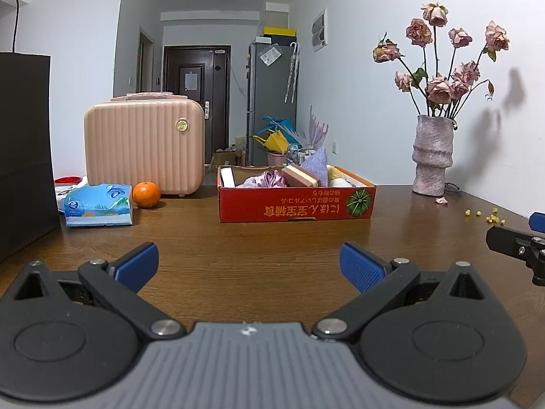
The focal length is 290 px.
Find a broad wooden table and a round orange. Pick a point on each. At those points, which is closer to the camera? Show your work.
Broad wooden table: at (252, 243), depth ≈ 46.0 cm
Round orange: at (146, 195), depth ≈ 59.5 cm
Comparison: 46.0 < 59.5
Closer to the camera: broad wooden table
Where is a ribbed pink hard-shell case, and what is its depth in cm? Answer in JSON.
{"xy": [143, 146], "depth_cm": 64.7}
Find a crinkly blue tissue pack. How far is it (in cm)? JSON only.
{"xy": [98, 205], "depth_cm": 47.3}
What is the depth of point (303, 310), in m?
0.293
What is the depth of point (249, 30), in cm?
461.5
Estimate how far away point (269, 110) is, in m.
3.260
